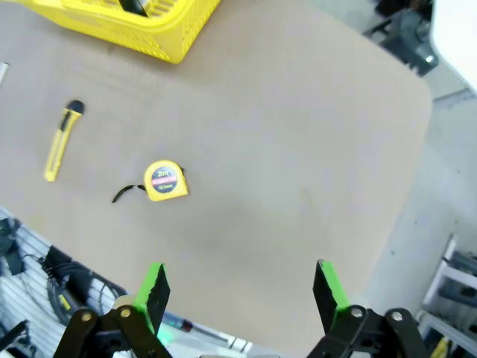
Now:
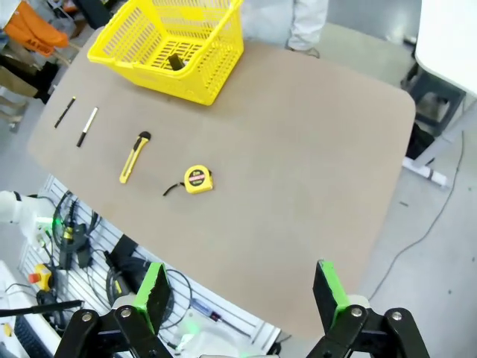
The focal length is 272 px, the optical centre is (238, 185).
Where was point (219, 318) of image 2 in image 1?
[192, 327]
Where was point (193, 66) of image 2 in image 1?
[181, 14]
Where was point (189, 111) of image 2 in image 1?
[143, 70]
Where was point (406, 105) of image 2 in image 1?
[423, 97]
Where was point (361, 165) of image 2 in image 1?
[375, 168]
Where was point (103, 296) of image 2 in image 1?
[46, 306]
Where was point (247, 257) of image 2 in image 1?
[238, 282]
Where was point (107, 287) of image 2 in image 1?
[50, 296]
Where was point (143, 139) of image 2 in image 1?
[73, 113]
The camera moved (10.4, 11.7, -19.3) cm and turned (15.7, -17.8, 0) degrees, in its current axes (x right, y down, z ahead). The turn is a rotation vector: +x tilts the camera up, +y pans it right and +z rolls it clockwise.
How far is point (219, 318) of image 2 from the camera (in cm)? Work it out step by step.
Same point in image 1: (192, 327)
Lens distortion: too large to triangulate
Depth by eye ≈ 64.8 cm
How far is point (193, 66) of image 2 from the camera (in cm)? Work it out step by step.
Same point in image 1: (181, 14)
Lens distortion: too large to triangulate
Depth by eye ≈ 45.4 cm
